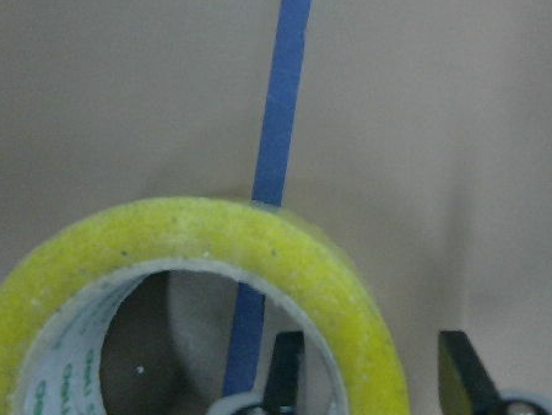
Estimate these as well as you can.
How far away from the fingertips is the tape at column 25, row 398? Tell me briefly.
It measures 89 millimeters.
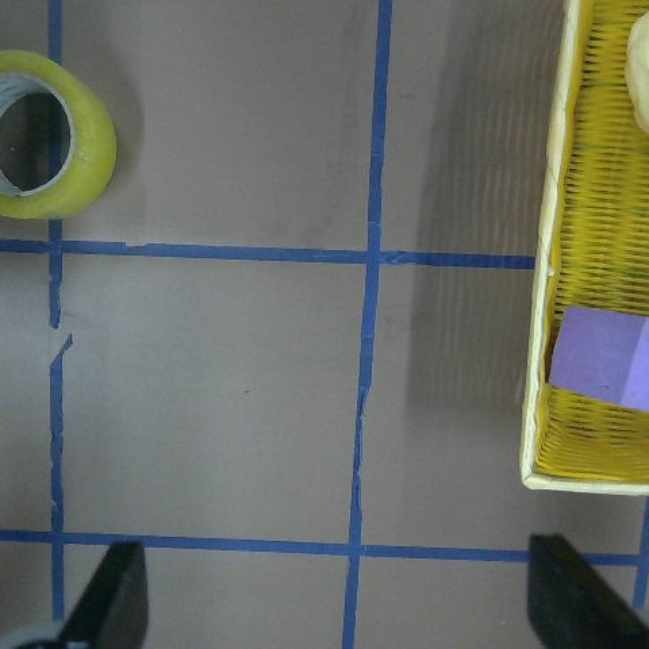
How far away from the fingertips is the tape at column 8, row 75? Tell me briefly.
It measures 399 millimeters.
